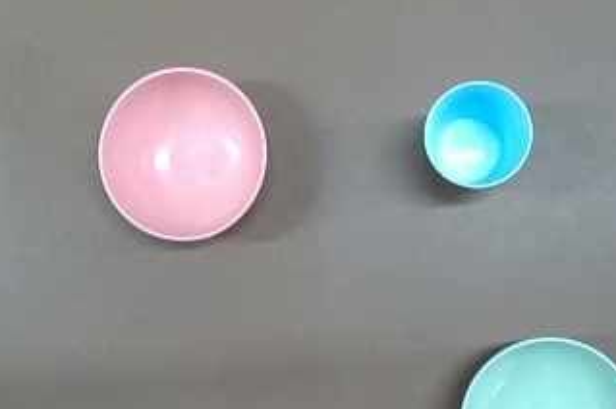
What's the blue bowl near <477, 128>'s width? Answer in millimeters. About 82 millimeters, judging by the image.
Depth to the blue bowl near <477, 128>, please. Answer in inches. Estimated at 24.0 inches.
